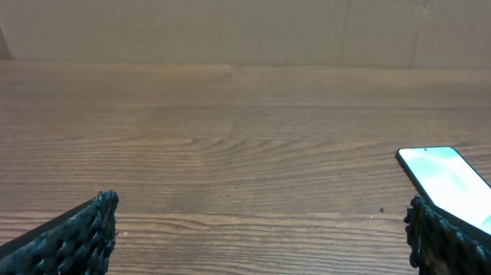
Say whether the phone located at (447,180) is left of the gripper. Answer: No.
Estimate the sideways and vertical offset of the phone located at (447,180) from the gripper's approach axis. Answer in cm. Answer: The gripper should go 19.8 centimeters to the right and 14.7 centimeters down.
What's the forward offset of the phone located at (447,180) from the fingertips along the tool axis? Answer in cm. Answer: 19.4 centimeters ahead.
